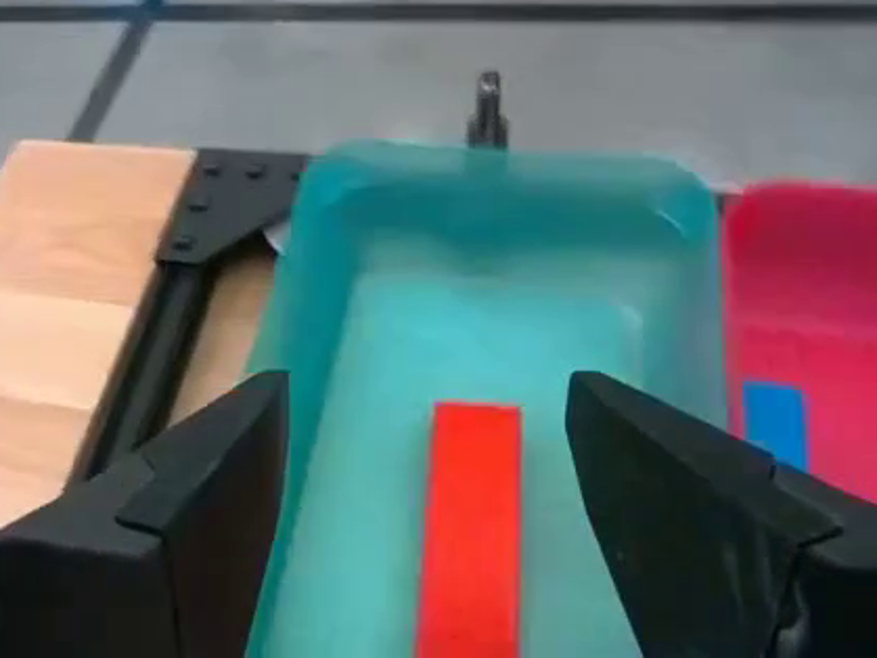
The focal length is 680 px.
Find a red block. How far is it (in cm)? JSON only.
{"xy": [474, 520], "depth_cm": 20.8}
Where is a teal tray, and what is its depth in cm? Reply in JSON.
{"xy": [363, 302], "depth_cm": 27.3}
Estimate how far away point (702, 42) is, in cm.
137.7
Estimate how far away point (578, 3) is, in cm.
149.8
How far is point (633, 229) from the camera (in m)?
0.23
